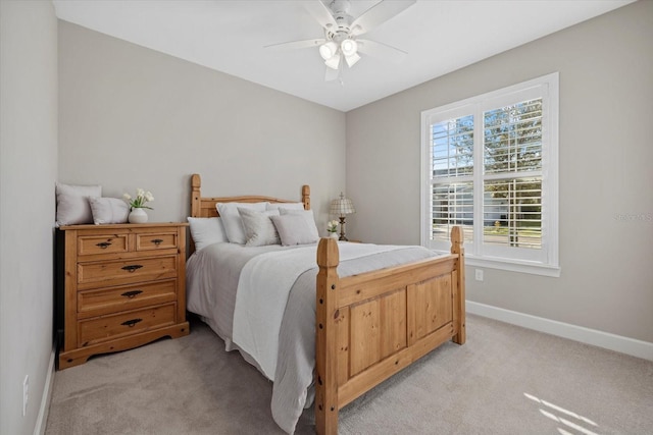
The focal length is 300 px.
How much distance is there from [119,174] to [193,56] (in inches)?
55.1

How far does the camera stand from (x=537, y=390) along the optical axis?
1823 millimetres

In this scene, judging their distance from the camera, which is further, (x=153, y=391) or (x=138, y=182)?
(x=138, y=182)

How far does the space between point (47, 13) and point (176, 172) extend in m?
1.44

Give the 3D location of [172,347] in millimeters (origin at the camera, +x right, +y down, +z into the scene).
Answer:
(-1223, 1040, 2361)

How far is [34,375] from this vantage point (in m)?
1.35

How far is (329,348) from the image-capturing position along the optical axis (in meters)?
1.39

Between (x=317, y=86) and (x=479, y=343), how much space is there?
328 cm

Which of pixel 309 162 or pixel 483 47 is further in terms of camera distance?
pixel 309 162

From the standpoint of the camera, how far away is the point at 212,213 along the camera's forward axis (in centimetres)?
329

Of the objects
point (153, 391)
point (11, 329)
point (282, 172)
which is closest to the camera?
point (11, 329)

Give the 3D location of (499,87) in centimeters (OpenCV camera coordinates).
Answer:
(173, -131, 296)

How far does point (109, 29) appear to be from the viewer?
2.58 m

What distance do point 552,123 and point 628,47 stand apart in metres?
0.67

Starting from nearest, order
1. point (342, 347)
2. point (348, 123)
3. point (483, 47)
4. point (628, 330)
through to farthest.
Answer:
1. point (342, 347)
2. point (628, 330)
3. point (483, 47)
4. point (348, 123)

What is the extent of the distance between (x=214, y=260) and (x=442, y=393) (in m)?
1.90

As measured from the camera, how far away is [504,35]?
2637mm

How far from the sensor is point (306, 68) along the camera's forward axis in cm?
327

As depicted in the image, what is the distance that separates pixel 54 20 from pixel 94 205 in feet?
4.77

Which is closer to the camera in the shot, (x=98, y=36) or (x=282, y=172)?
(x=98, y=36)

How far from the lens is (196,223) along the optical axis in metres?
2.94

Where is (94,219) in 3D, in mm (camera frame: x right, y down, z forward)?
(-1847, 16, 2359)

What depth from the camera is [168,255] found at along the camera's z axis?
2.52 meters
